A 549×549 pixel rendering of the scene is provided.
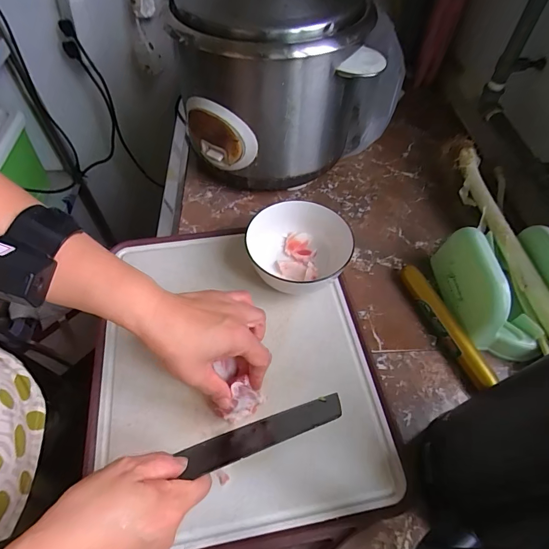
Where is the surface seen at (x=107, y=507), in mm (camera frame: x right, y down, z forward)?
(-105, 147, 232)

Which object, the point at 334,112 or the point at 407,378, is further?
the point at 334,112

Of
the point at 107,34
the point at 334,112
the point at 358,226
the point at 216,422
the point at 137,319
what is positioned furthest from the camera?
the point at 107,34

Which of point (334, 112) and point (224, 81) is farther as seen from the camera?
point (334, 112)

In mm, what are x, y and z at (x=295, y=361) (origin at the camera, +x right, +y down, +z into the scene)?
(23, 96, 403)

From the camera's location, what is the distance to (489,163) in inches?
23.07

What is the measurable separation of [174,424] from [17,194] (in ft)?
0.819

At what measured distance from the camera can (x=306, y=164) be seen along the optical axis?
21.19 inches

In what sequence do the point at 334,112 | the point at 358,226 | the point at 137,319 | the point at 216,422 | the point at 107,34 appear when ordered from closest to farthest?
1. the point at 137,319
2. the point at 216,422
3. the point at 334,112
4. the point at 358,226
5. the point at 107,34

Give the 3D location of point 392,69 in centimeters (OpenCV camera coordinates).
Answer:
(18.6, -32.4, 58.3)

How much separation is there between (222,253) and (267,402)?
0.205 metres

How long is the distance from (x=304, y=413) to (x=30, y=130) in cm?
103.1

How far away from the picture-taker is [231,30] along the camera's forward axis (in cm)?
40.3

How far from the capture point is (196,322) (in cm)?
30.1

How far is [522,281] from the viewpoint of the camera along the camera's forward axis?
0.438 meters

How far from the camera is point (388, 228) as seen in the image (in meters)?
0.543

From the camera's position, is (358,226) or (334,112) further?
(358,226)

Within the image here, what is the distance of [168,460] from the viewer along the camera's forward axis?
0.927ft

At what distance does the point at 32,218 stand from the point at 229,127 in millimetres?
286

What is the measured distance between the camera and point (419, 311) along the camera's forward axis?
45.9cm

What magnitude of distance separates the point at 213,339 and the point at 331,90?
35.2 centimetres

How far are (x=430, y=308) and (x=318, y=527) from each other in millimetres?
263

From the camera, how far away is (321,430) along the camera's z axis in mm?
365
